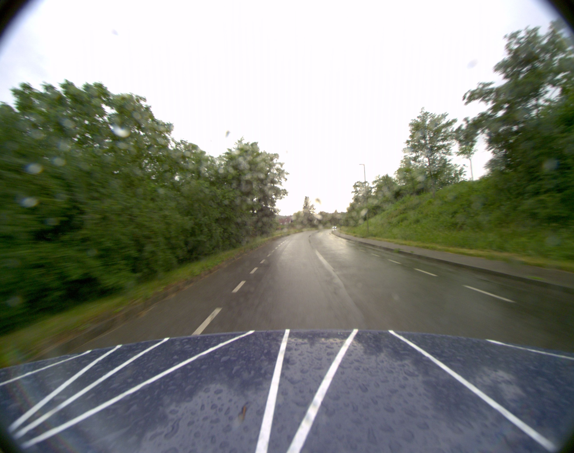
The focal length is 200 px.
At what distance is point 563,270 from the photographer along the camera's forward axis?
551cm

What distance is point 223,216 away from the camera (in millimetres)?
11875

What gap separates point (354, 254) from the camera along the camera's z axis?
11.6 meters

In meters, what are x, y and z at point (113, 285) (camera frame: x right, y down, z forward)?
(-3.33, 1.08, 3.86)

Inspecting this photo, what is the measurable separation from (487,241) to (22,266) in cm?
1444

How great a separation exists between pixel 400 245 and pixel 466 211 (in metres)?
5.19

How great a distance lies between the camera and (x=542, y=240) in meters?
6.94

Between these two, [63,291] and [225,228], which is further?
[225,228]

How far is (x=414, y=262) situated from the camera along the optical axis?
30.5 feet

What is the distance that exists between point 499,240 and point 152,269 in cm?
1372

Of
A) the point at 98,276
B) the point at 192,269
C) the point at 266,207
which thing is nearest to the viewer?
the point at 98,276

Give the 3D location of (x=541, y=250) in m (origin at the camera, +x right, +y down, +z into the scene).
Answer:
(8.67, 0.75, 6.89)

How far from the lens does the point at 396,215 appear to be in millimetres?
23889

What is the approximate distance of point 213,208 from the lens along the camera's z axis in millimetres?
10236

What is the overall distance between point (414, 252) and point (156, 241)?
11.5 metres

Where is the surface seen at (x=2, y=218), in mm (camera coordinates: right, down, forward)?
(-4628, -168, 3270)

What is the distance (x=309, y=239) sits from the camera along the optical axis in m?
25.3

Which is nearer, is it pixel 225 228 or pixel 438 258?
pixel 438 258

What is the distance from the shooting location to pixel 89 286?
11.9 feet

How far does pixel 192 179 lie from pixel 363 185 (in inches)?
1661

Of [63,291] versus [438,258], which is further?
[438,258]

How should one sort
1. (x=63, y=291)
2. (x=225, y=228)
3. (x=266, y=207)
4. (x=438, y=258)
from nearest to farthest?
(x=63, y=291) → (x=438, y=258) → (x=225, y=228) → (x=266, y=207)

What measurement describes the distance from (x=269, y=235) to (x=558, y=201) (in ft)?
73.7
